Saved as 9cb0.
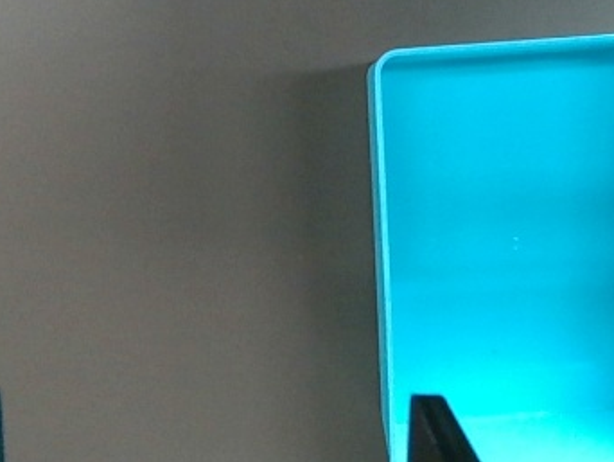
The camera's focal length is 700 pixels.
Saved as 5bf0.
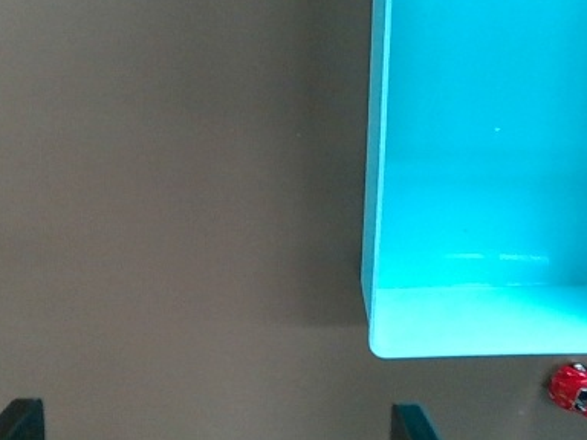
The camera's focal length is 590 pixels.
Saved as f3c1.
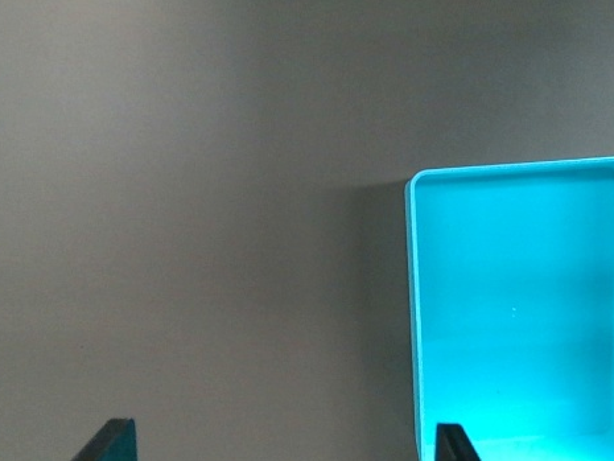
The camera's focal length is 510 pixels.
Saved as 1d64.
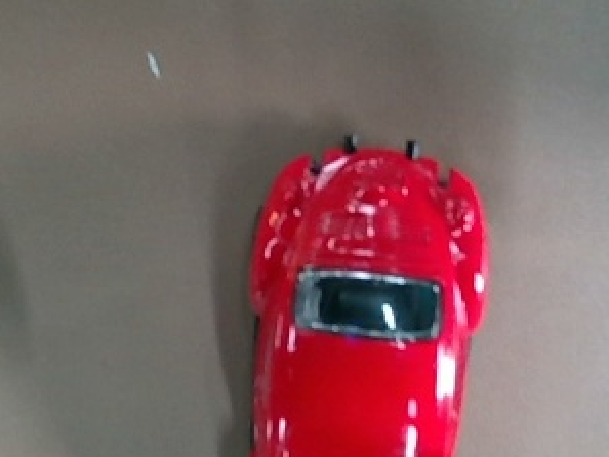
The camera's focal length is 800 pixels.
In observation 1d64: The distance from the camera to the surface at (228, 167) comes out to 165 mm.
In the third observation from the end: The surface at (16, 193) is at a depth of 515 mm.
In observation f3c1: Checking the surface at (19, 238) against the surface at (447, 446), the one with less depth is the surface at (447, 446).
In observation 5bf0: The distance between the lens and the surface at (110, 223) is 530 mm.
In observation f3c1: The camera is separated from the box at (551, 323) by 545 mm.
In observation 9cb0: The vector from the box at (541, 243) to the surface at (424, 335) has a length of 119 mm.
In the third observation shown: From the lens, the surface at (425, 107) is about 523 mm away.
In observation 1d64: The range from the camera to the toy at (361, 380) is 144 mm.
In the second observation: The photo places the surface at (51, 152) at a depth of 504 mm.
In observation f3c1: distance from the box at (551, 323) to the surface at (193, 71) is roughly 466 mm
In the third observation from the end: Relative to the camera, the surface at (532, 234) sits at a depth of 555 mm.
